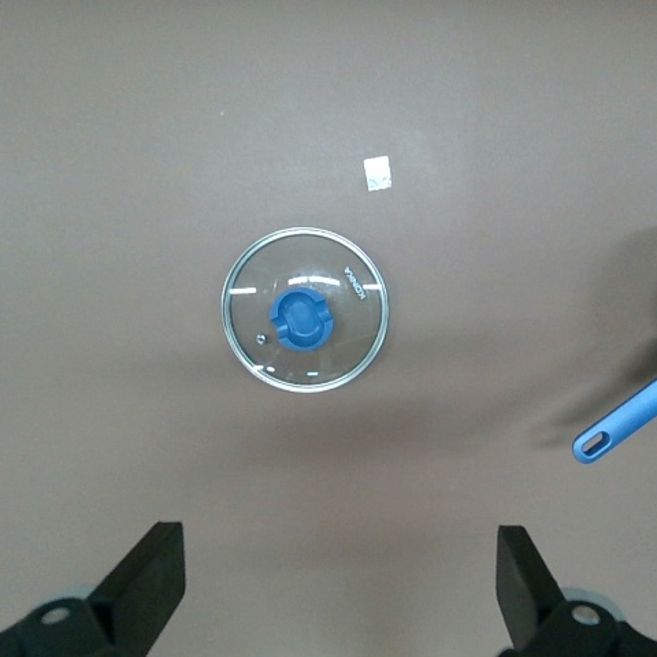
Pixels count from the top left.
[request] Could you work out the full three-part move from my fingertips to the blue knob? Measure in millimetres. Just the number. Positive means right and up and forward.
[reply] -62, +50, +339
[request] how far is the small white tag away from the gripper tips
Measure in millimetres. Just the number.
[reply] 432
